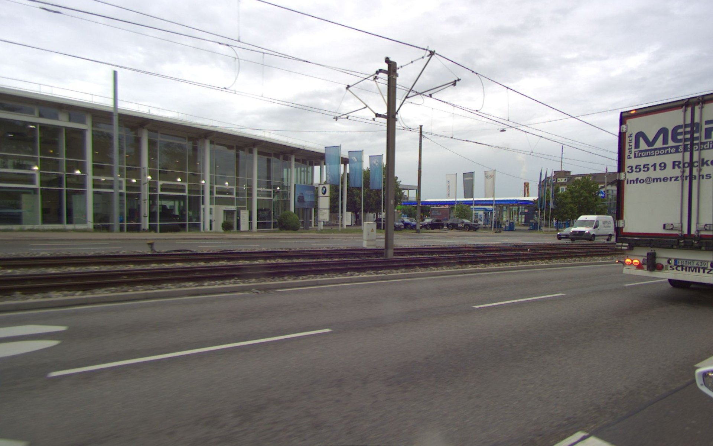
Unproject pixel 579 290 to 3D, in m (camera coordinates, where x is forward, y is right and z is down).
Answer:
(8.51, 5.13, 1.44)

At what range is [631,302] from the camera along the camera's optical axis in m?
7.45

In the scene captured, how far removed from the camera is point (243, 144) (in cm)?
3818

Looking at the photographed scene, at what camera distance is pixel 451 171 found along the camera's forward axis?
55.2 m

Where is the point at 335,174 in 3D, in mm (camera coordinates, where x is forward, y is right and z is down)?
(35337, -2327, -4785)

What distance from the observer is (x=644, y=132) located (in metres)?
7.46

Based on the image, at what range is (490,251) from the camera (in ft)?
61.6

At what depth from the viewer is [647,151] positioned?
6.91 meters

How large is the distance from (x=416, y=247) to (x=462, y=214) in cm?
3754

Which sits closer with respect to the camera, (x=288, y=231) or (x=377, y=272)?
(x=377, y=272)

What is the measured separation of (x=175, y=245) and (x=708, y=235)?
1774 cm

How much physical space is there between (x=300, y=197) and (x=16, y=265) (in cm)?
3424

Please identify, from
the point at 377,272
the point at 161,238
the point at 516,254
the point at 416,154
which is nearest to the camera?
the point at 377,272

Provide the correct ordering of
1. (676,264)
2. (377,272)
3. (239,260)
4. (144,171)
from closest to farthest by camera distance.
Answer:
(676,264) → (377,272) → (239,260) → (144,171)

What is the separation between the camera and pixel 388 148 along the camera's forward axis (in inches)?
571

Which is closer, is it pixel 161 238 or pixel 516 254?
pixel 516 254

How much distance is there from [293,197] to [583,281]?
35.1m

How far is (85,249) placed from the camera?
1415cm

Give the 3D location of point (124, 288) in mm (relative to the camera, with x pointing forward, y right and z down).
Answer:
(7000, -4491, 1160)

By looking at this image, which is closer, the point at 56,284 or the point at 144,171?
the point at 56,284

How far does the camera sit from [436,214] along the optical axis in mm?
58422

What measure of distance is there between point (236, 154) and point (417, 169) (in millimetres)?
19588

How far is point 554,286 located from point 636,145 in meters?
3.55
